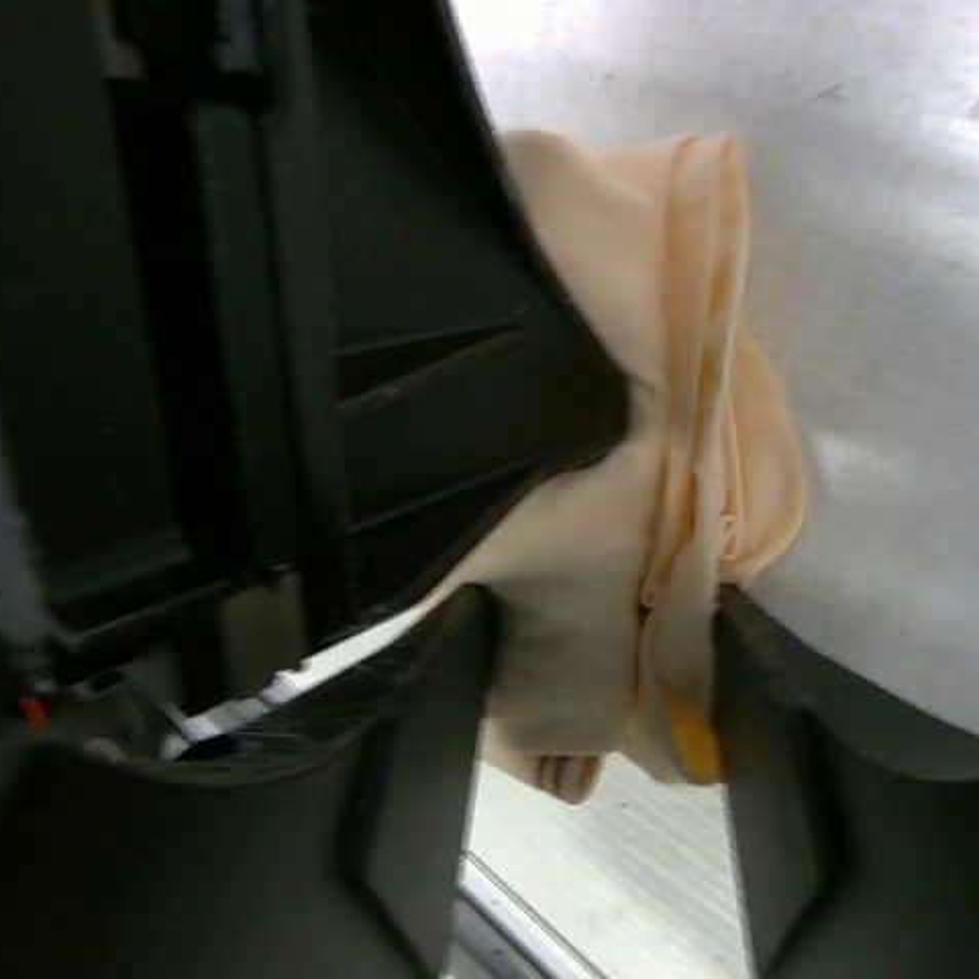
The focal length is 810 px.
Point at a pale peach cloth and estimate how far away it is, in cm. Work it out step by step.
Pixel: (608, 565)
Opposite edges: (591, 789), (679, 136)
Size in the image = sqrt((679 - 591)^2 + (789 - 136)^2) = 659 px
Real size: about 12.5 cm
Depth = focal length * real size / size in the image = 810 * 12.5 / 659 = 15.4 cm
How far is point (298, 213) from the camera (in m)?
0.063
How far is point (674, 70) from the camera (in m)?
0.150
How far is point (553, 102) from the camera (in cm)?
16.5
